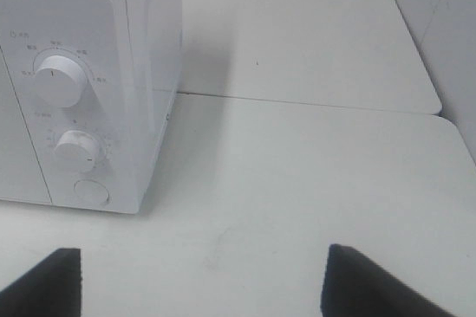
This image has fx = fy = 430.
Tell me the distance from the viewpoint to the round button. (in cm) Digits only.
=> 42.9
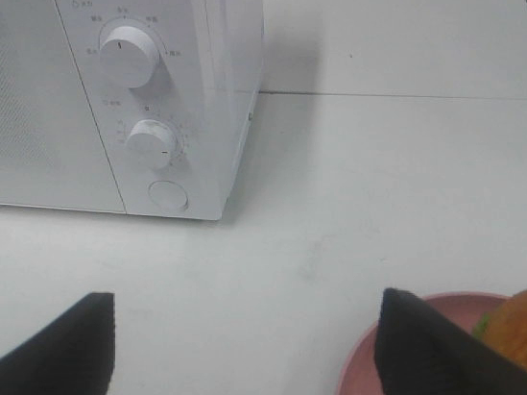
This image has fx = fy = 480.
Tell me the distance from the viewpoint to the burger seen at (526,327). (in cm) Digits only.
=> 27.2
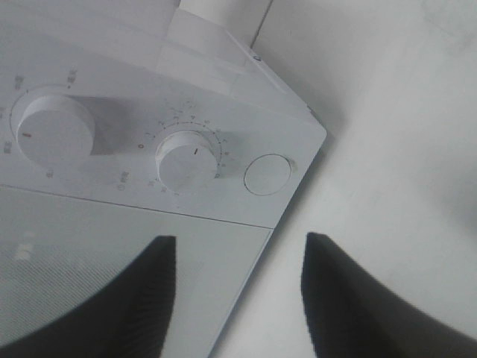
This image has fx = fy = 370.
Tell me the distance from the viewpoint to the round button. (in cm) Digits only.
=> 26.3
